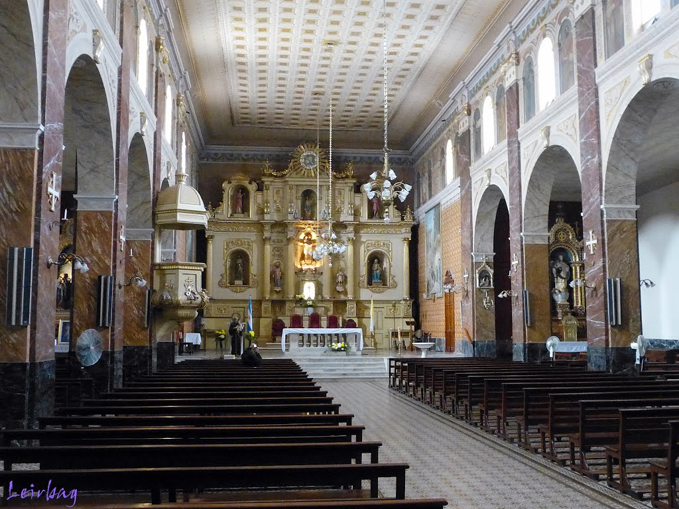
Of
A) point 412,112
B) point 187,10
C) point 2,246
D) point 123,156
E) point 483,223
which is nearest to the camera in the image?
point 2,246

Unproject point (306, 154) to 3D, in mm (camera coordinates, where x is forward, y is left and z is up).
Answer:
(28625, 1399, 4196)

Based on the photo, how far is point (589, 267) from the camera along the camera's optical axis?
45.7 ft

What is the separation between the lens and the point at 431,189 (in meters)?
27.4

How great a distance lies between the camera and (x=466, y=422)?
11.0 metres

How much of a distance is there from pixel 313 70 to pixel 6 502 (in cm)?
1932

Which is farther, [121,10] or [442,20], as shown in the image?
[442,20]

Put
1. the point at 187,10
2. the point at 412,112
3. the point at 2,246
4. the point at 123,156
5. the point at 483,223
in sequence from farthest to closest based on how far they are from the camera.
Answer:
the point at 412,112, the point at 483,223, the point at 187,10, the point at 123,156, the point at 2,246

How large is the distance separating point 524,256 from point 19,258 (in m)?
12.5

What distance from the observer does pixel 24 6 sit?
791 cm

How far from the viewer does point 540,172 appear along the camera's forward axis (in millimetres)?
17094

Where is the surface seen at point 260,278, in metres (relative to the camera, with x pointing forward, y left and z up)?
(28.42, 3.29, -1.00)

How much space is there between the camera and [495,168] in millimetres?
19562

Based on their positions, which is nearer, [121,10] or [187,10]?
[121,10]

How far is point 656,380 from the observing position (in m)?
9.97

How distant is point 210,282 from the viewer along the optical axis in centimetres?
2775

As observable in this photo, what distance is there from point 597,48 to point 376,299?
16.2m

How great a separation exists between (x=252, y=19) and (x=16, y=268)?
11868 millimetres

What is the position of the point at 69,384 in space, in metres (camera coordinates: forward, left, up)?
(10.30, 4.05, -1.96)

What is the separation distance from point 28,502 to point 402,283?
83.0 feet

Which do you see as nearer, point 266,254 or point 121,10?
point 121,10

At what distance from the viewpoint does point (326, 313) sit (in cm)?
2773

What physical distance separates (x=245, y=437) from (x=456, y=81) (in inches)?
741
